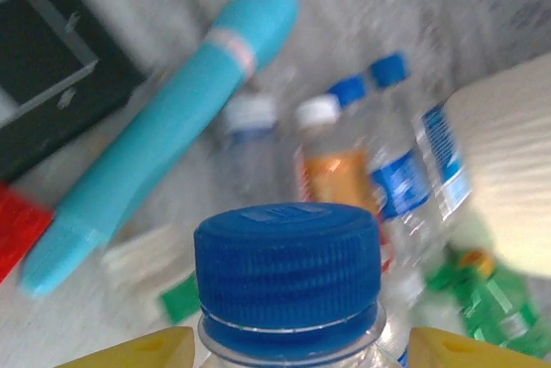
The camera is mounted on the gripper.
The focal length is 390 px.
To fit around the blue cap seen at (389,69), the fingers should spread 2.9 centimetres.
